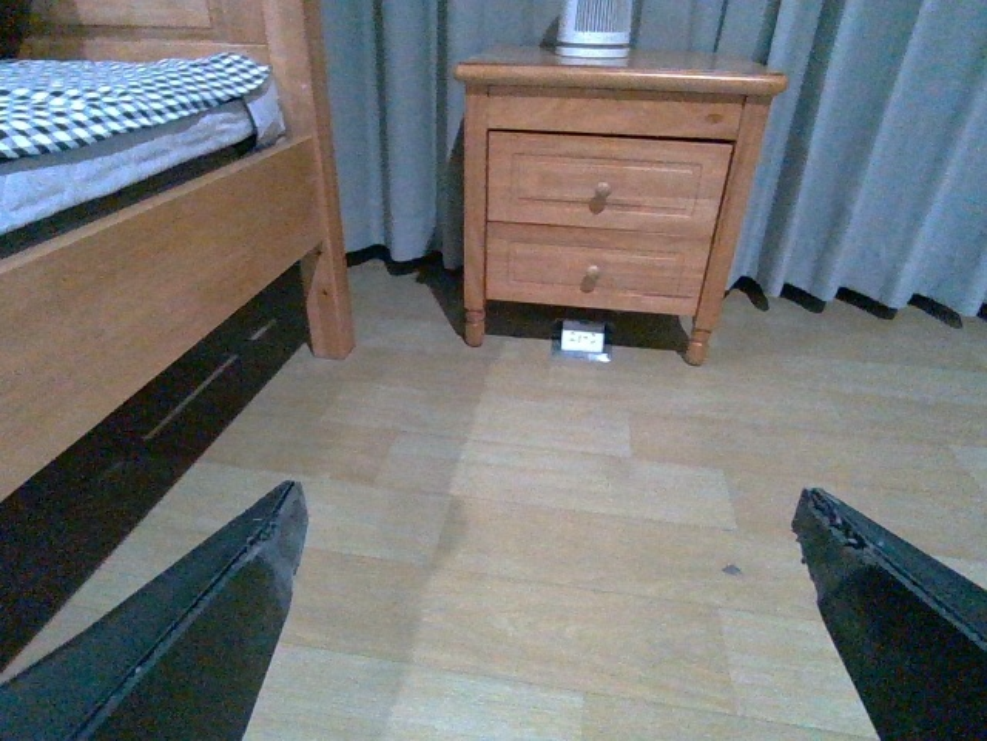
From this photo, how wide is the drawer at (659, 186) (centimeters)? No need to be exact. 14 cm
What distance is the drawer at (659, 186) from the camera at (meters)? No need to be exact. 0.97 m
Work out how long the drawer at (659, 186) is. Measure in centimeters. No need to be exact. 37 cm
